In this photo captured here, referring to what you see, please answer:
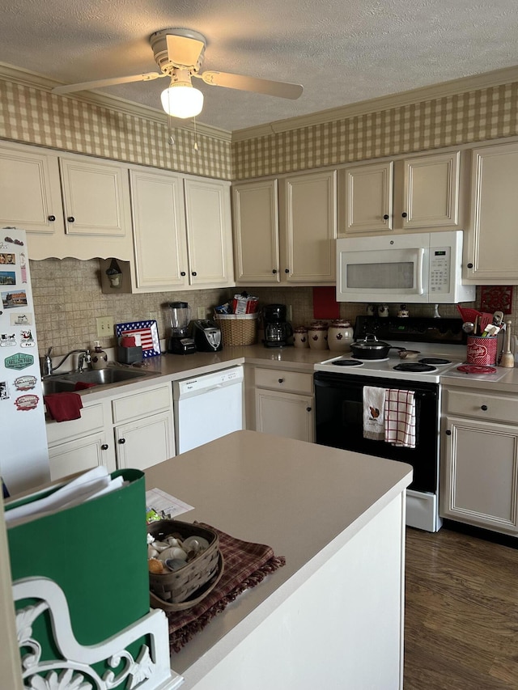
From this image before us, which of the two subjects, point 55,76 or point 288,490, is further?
point 55,76

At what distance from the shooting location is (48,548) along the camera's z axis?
0.57 meters

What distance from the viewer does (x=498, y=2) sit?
190 cm

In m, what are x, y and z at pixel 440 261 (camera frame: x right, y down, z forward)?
(1.05, -0.48, 2.94)

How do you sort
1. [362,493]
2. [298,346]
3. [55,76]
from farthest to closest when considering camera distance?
[298,346] > [55,76] > [362,493]

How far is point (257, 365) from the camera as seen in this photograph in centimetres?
347

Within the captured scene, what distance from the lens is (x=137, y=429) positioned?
2852mm

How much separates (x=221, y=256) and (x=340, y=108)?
129 cm

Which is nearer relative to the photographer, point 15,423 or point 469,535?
point 15,423

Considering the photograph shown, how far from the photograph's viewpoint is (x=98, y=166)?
293 cm

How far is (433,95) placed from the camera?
9.47 ft

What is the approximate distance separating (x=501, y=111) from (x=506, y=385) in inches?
57.6

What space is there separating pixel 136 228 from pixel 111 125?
1.96ft

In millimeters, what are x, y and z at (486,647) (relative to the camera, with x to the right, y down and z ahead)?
(913, 1217, 2049)

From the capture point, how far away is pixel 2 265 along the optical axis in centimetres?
212

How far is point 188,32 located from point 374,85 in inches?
46.5

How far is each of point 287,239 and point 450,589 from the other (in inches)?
92.7

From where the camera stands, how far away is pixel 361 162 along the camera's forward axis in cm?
323

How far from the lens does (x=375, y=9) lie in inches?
75.8

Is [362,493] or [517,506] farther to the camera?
[517,506]

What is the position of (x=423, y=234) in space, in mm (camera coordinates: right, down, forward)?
(965, -649, 2984)

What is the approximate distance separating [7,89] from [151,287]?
131cm

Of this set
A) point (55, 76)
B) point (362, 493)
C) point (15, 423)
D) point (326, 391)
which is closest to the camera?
point (362, 493)
